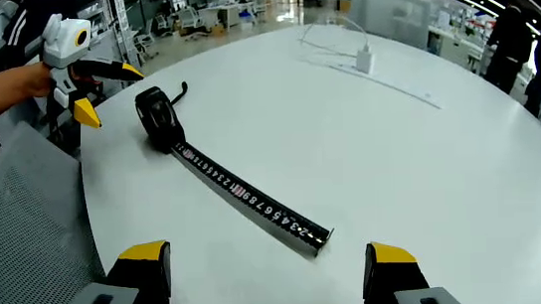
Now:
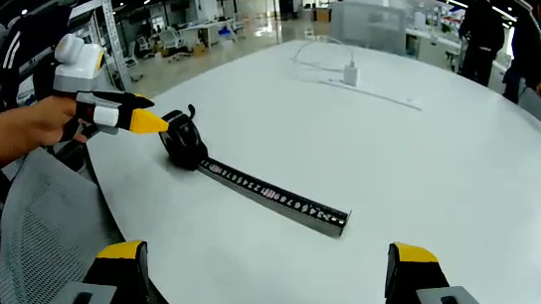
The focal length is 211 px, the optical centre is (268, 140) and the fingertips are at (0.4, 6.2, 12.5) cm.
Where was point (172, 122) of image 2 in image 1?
[147, 98]
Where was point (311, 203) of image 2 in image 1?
[286, 210]
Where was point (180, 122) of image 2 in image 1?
[155, 99]
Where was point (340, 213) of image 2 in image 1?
[319, 229]
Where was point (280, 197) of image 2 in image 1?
[250, 197]
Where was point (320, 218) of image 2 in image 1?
[293, 231]
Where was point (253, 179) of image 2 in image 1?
[223, 171]
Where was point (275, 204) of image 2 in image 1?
[243, 205]
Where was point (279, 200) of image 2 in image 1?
[249, 200]
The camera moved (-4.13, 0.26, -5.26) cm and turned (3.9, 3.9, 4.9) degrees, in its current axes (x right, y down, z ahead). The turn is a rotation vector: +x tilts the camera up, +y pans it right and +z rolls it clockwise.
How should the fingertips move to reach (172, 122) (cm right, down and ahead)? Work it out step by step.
In image 1: (147, 98)
Lens distortion: too large to triangulate
Depth by eye ≈ 29.3 cm
Right of the camera ≈ -14.4 cm
Down from the camera ≈ -2.6 cm
Offset = (right, down, depth) - fingertips = (-14.4, -2.6, 29.3) - (0.4, 6.2, 12.5) = (-14.8, -8.8, 16.8) cm
Would the fingertips close on that exact spot? no
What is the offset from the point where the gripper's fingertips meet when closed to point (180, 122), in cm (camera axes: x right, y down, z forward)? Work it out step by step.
In image 1: (155, 99)
Lens distortion: too large to triangulate
Depth by eye ≈ 29.6 cm
Right of the camera ≈ -13.2 cm
Down from the camera ≈ -2.6 cm
Offset = (right, down, depth) - fingertips = (-13.2, -2.6, 29.6) - (0.4, 6.2, 12.5) = (-13.6, -8.8, 17.1) cm
Would the fingertips close on that exact spot? no
